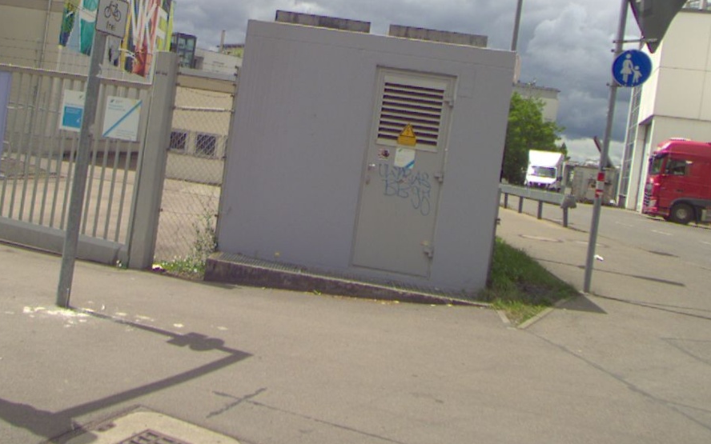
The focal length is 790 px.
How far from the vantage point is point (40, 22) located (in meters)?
32.8

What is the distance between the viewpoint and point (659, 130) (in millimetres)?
47017

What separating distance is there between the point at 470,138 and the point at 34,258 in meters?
4.98

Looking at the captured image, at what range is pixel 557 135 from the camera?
81.2m

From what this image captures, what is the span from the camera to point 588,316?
27.6 feet

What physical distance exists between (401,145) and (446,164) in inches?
20.6

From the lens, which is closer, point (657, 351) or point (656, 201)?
point (657, 351)

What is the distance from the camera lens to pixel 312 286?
8339mm

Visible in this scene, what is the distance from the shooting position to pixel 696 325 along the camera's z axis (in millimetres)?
8630

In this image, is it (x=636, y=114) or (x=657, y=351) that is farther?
(x=636, y=114)

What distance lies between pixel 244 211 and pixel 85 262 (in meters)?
1.87

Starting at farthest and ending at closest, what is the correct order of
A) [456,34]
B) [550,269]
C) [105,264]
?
[550,269]
[456,34]
[105,264]

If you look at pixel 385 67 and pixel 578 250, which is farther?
pixel 578 250

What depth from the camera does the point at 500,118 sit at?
8914 mm

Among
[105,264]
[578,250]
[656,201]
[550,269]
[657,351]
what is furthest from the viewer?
[656,201]

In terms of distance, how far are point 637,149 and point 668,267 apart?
44.0 metres

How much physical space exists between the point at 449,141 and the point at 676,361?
3.08m

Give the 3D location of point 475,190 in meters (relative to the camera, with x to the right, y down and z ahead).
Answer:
(1.27, -0.35, 8.97)

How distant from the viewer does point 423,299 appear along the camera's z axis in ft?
27.5

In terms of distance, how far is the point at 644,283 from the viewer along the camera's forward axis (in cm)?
1093

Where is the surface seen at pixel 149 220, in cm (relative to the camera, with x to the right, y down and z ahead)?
(-226, -1, 844)

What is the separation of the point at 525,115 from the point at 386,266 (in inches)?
2896

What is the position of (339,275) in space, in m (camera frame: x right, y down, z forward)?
(-0.20, 0.55, 8.73)
